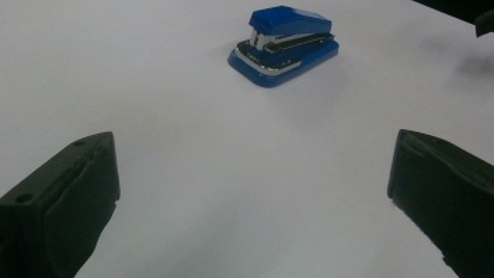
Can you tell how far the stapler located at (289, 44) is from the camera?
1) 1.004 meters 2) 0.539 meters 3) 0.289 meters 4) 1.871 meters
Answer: 3
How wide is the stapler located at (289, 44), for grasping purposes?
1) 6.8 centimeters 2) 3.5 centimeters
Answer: 1
